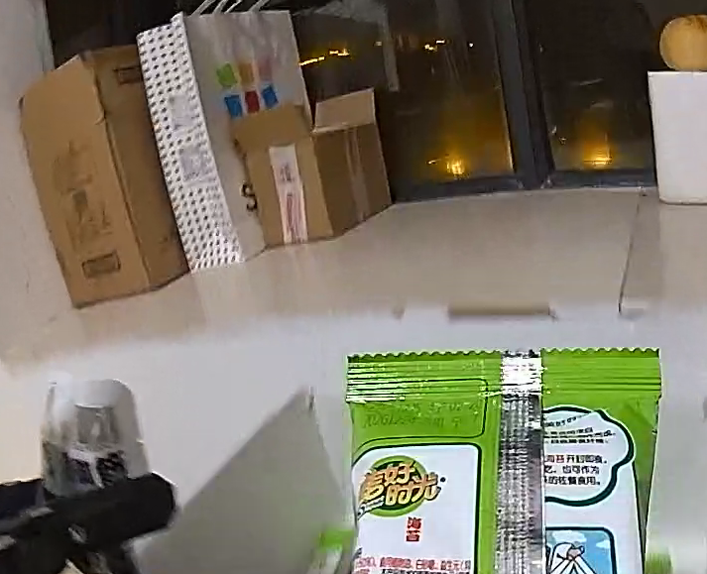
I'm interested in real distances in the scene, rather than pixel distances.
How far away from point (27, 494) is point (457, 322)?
0.367 metres

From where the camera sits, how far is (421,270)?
632 mm

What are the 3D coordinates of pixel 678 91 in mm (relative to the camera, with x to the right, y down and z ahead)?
(381, -271, 667)

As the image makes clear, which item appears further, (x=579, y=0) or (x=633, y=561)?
(x=579, y=0)

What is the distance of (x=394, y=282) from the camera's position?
2.005 ft

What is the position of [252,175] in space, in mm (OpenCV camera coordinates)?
(-158, -175, 927)

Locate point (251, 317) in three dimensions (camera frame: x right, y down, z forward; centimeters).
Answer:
(-10.5, 2.8, 62.4)

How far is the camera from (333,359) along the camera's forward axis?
56.6 centimetres

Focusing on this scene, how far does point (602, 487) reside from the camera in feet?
0.349

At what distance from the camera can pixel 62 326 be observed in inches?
36.33

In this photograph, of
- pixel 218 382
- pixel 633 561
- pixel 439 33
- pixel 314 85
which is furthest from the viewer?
pixel 314 85

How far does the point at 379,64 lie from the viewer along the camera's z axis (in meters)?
1.045

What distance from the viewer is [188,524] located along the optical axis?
0.323m

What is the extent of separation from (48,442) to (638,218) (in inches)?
26.49

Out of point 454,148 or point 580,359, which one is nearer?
point 580,359

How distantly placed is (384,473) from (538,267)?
1.561ft

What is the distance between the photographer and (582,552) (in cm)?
9.6

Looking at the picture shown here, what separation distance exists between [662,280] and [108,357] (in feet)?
2.045

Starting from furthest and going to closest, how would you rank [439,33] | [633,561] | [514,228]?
1. [439,33]
2. [514,228]
3. [633,561]

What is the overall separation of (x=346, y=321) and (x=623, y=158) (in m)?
0.614

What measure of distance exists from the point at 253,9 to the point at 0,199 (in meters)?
0.504

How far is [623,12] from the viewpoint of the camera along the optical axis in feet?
2.727

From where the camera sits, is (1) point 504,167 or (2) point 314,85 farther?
(2) point 314,85
